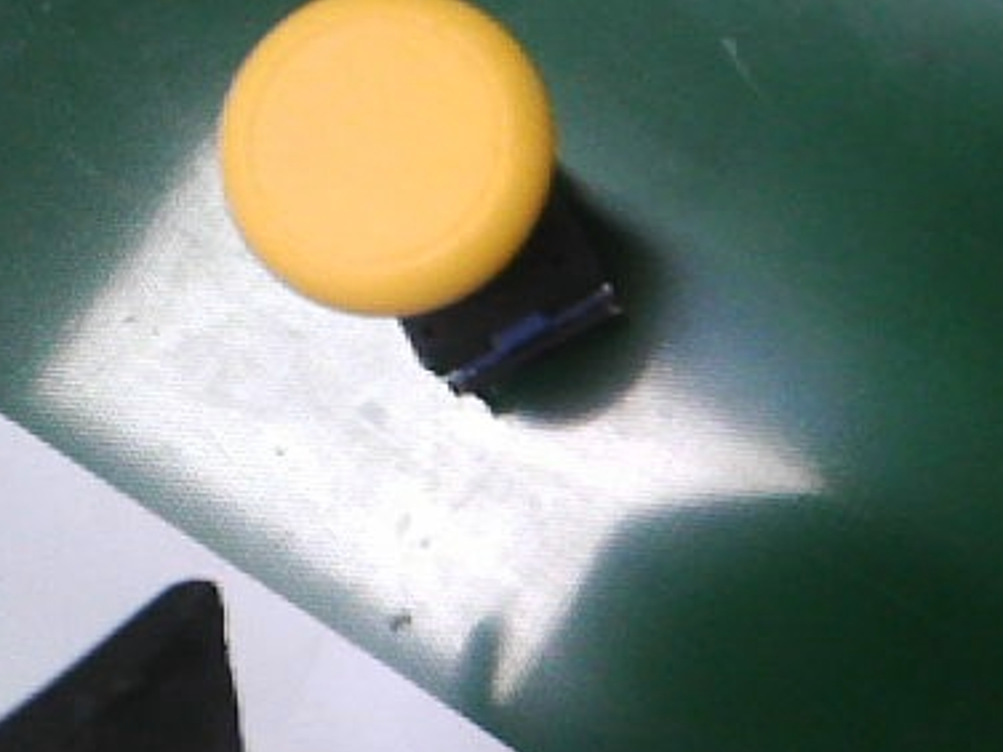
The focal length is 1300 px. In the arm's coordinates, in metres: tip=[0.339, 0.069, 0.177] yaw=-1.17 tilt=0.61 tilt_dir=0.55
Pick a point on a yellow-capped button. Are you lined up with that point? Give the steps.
Yellow-capped button: pixel (390, 145)
Going straight down, the gripper lands at: (704, 650)
Offset right in the image ≈ -0.030 m
Offset up in the image ≈ 0.058 m
Image right, in the arm's axes = (cos(yaw), sin(yaw)) = (cos(-1.17), sin(-1.17)) = (0.390, -0.921)
Image up, in the arm's axes = (-sin(yaw), cos(yaw)) = (0.921, 0.390)
Move = offset right · image right + offset up · image up = -0.030 · (0.390, -0.921) + 0.058 · (0.921, 0.390) = (0.042, 0.050) m
New position = tip + move = (0.339, 0.069) + (0.042, 0.050) = (0.381, 0.119) m
Length of the move = √(0.042² + 0.050²) = 0.065 m
Lined up (within 0.02 m)? 0.065 ≥ 0.02, so no
